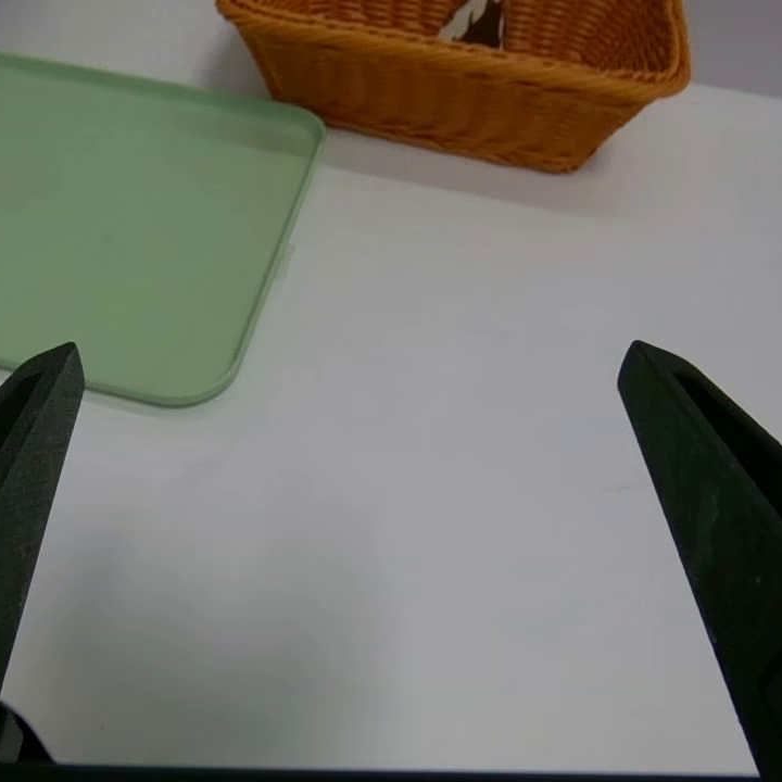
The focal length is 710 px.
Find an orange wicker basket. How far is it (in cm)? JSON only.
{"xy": [521, 104], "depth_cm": 43.3}
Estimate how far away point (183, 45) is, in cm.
56.1
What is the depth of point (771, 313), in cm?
41.5
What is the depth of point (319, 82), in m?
0.47
